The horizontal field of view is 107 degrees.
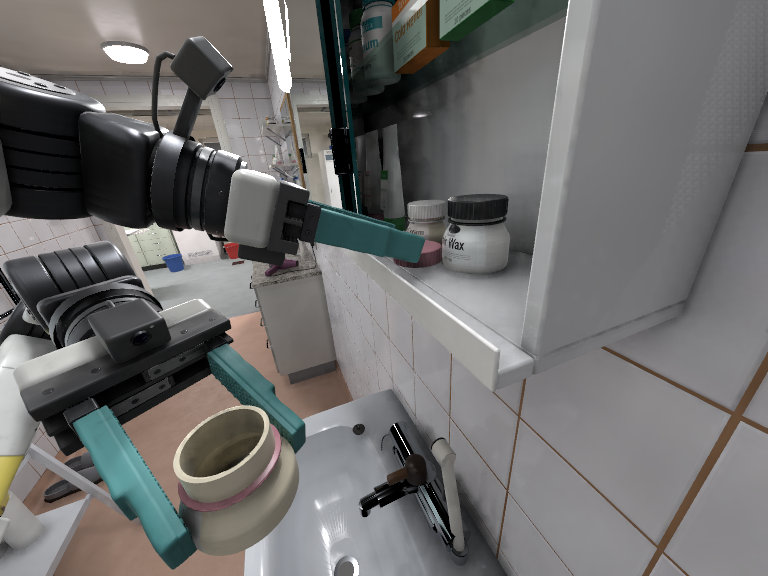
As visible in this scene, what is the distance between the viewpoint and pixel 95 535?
1.322 m

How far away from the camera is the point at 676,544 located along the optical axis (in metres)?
0.228

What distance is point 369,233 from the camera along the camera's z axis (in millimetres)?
231

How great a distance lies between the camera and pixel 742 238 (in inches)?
6.35

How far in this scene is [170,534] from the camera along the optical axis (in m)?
0.128

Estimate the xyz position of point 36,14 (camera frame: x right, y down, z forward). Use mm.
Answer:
(-1657, -1304, 1365)

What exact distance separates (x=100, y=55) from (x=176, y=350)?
282.0 cm

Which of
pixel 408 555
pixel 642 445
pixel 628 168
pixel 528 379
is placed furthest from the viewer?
pixel 408 555

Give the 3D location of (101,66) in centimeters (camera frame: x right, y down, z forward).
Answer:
(-199.9, -156.8, 202.6)

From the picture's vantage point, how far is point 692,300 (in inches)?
7.36

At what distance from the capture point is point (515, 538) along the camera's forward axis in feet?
1.448

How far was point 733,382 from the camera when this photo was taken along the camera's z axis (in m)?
0.177

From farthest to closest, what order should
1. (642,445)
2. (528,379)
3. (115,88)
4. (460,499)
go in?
(115,88)
(460,499)
(528,379)
(642,445)

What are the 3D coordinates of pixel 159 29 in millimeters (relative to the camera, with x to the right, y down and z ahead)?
(-1249, -1438, 1592)

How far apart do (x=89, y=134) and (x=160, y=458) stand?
2.160 m

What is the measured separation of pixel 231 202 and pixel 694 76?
237 mm

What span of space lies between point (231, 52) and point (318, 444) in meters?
2.523

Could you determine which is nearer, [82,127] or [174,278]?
[82,127]

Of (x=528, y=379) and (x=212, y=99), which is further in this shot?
(x=212, y=99)

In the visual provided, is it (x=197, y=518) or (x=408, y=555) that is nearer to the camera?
(x=197, y=518)

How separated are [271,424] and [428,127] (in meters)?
0.413

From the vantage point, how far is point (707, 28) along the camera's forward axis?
0.370ft

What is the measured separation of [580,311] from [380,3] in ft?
1.302
